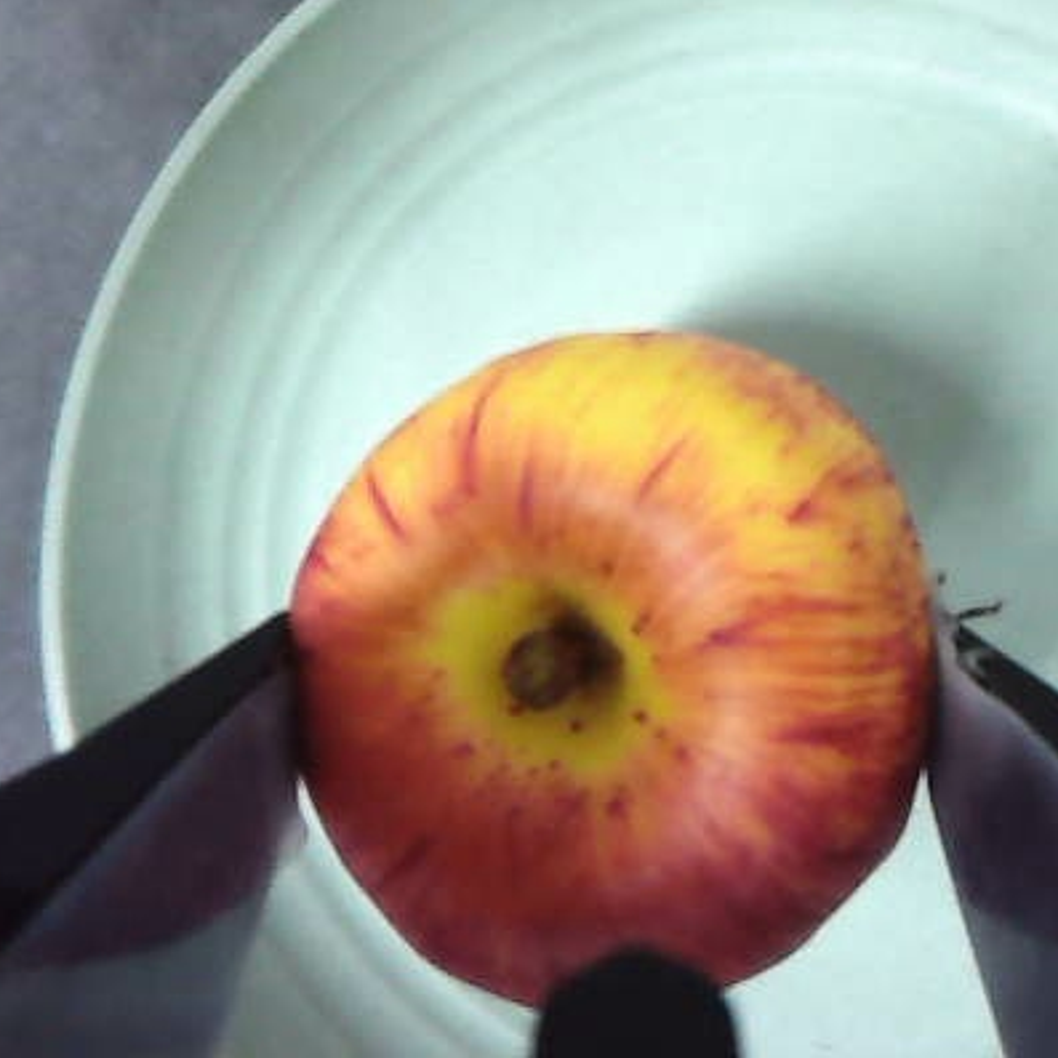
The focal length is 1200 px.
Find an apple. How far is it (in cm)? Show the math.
Pixel: (611, 611)
Opposite edges: (300, 691), (929, 637)
Span in pixels = √((929 - 300)² + (691 - 637)²) = 631 px
True span ≈ 5.7 cm
Depth = focal length × true span / span in pixels = 1200 × 5.7 / 631 = 10.8 cm
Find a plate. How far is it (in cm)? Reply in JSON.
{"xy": [950, 110], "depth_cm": 16.8}
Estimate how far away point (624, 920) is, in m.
0.10
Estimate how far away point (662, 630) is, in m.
0.10
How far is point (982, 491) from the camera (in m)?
0.17
